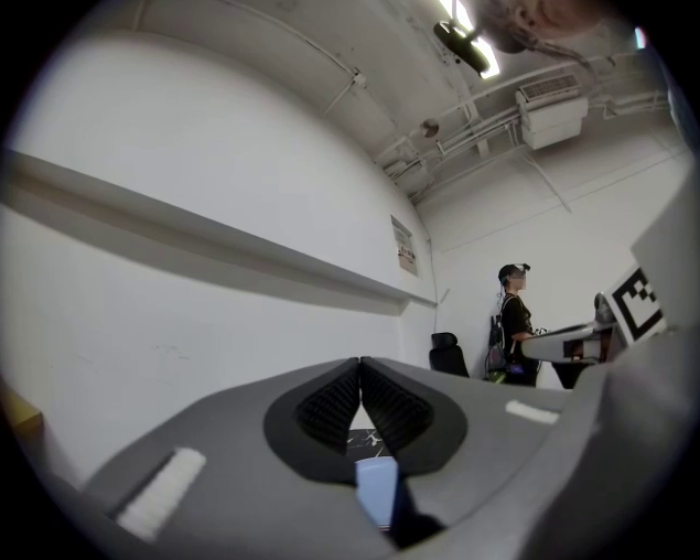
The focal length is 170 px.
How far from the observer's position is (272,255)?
2.103ft

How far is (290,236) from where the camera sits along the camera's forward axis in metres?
0.604

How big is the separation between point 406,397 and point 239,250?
2.380ft

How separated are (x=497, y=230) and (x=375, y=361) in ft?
6.894

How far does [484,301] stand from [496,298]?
12.4 cm

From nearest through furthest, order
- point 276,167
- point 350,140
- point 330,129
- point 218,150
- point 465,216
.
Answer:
point 218,150, point 276,167, point 330,129, point 350,140, point 465,216

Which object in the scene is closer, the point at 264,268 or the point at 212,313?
the point at 212,313

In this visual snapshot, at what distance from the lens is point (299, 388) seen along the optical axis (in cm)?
6.9

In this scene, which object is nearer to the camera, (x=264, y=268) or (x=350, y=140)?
(x=264, y=268)

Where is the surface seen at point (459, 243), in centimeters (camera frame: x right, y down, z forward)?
(127.0, -42.8, 169.7)

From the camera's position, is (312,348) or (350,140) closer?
(312,348)

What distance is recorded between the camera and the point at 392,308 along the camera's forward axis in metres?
1.284

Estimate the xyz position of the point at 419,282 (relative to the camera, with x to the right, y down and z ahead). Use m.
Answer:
(0.625, 0.026, 1.423)

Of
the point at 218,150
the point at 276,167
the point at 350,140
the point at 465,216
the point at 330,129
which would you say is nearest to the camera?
the point at 218,150

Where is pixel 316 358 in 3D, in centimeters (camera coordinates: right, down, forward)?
(-15.0, 36.0, 70.6)

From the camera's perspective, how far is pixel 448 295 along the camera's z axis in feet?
5.463

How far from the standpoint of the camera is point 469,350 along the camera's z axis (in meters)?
1.359

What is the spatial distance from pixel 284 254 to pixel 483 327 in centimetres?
179.5

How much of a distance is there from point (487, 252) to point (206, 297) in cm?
220.4

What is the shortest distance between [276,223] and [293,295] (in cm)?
32.6

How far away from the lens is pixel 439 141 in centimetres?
134.8

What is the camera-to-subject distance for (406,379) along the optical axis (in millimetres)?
75

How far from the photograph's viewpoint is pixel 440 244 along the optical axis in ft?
6.143
